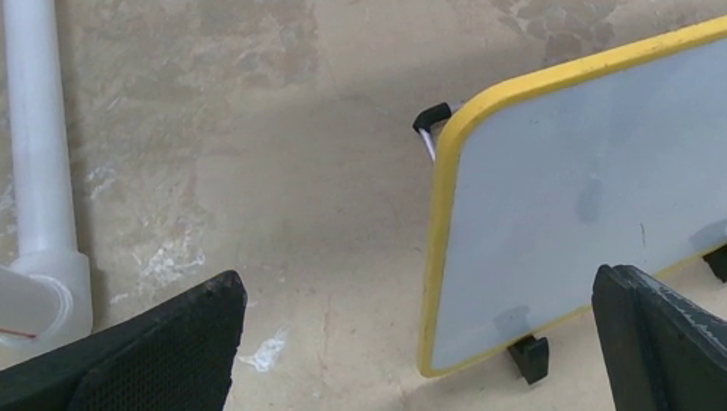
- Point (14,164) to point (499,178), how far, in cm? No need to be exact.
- 27 cm.
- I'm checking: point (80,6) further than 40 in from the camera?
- No.
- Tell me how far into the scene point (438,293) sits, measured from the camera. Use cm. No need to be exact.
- 25 cm.
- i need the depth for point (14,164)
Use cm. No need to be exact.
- 36 cm.
